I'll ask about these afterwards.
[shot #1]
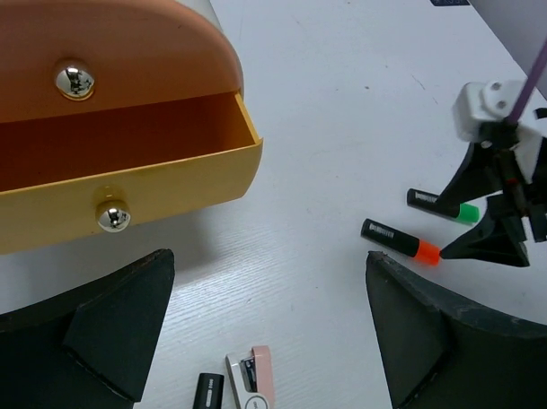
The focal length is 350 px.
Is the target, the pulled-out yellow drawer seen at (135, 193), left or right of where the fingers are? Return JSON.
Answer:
{"answer": "left"}
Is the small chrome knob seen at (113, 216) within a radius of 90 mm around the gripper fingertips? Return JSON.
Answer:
{"answer": false}
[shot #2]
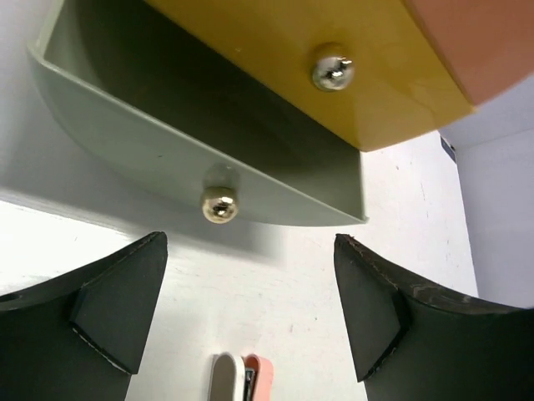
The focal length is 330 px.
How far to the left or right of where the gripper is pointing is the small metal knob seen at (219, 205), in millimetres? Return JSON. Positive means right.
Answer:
{"right_mm": -19}
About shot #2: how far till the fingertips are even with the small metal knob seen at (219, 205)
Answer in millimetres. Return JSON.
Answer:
{"answer_mm": 36}
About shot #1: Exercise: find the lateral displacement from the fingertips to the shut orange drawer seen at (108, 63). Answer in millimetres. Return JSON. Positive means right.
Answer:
{"right_mm": -94}
